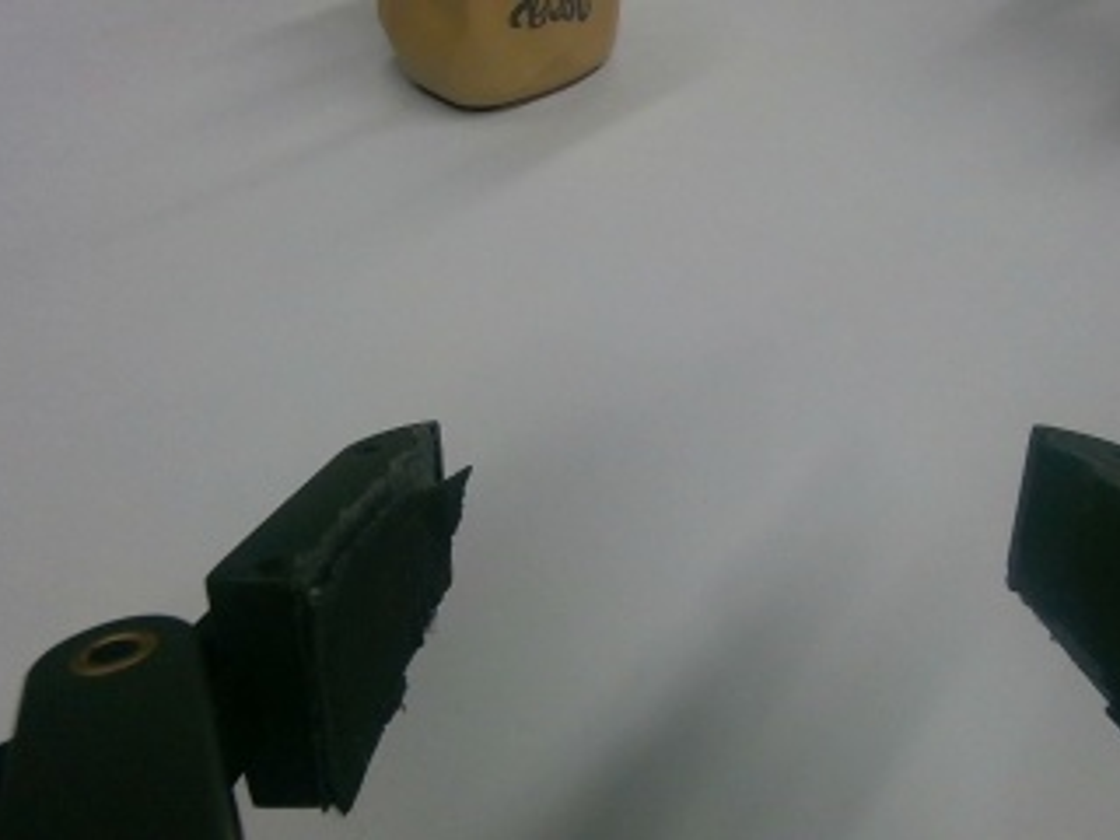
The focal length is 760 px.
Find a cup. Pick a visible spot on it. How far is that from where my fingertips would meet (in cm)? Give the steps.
Where the fingertips would meet: pixel (730, 470), depth ≈ 11.4 cm
Cup: pixel (498, 43), depth ≈ 24.8 cm
Forward = object depth − fingertip depth = 24.8 − 11.4 = 13.4 cm
Right of the fingertips ≈ -6.4 cm
Down from the fingertips ≈ -13.1 cm
Total distance = √(forward² + right² + down²) = √(13.4² + (-6.4)² + (-13.1)²) = 19.8 cm
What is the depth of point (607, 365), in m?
0.21
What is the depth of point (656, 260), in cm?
23.4
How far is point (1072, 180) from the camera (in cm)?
27.9
